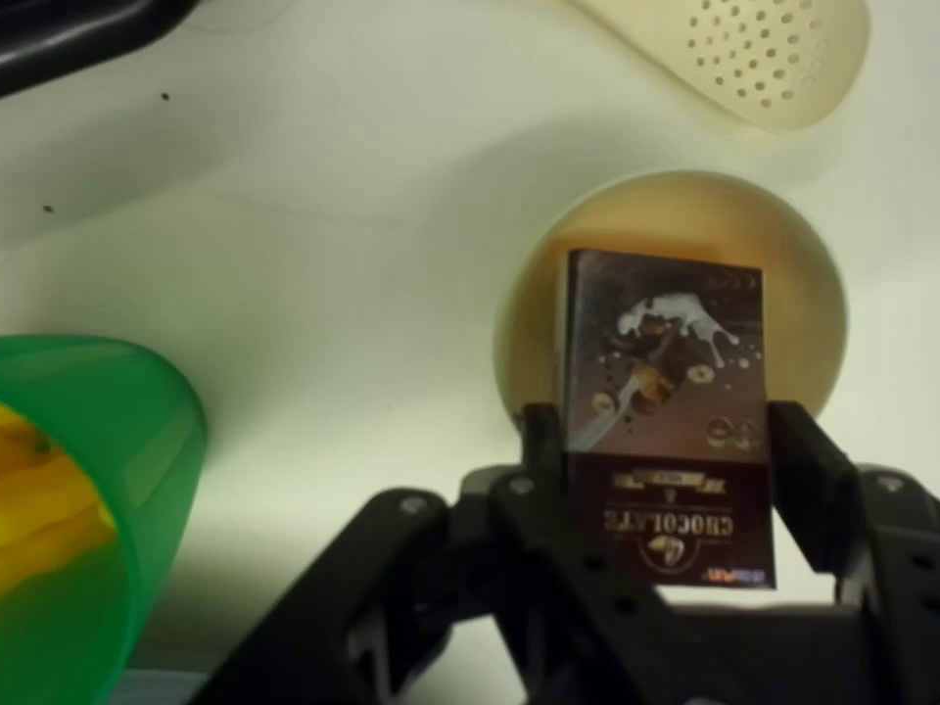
Q1. Let's figure out how wide the brown chocolate box located at 658,316 is. (Unit: cm) Roughly is fine.
A1. 4 centimeters

Q2. Sanity check: how long is the brown chocolate box located at 658,316 really, in cm? Roughly is fine.
A2. 7 centimeters

